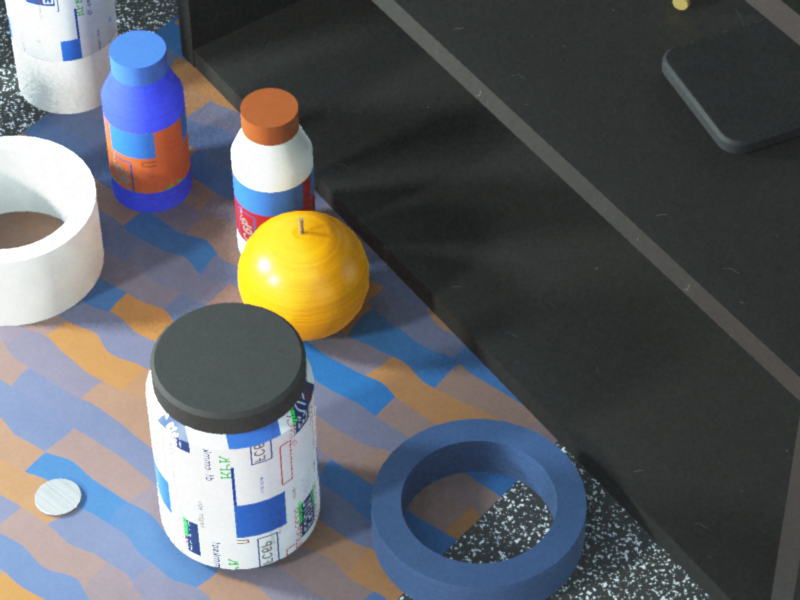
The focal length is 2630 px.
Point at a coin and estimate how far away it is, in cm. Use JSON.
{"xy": [58, 497], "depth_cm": 130.9}
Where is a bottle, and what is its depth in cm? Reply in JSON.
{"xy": [145, 125], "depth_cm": 139.9}
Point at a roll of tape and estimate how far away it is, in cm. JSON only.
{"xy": [478, 455], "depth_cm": 131.1}
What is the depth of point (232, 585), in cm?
127.3
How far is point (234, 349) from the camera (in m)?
1.221
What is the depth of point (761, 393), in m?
1.336
